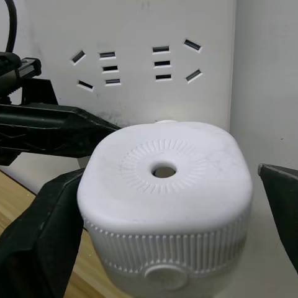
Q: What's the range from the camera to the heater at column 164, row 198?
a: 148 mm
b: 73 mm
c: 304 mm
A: b
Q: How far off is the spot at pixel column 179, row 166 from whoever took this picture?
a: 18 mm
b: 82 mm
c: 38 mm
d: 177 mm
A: b
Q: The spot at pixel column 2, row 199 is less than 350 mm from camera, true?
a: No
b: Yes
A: a
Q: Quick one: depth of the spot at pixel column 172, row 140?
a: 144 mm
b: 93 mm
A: b
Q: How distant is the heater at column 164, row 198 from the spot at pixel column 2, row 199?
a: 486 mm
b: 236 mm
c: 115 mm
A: a
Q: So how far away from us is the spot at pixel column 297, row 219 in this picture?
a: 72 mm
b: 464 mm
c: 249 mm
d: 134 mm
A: a
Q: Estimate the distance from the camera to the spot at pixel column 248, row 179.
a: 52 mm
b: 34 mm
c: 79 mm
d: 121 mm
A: c
